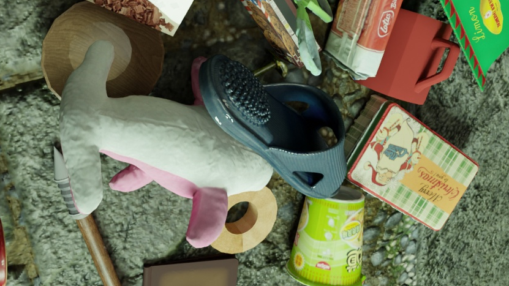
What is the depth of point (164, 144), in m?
0.489
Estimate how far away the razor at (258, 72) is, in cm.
62.0
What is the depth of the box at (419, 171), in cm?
74.2
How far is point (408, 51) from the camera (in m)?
0.608
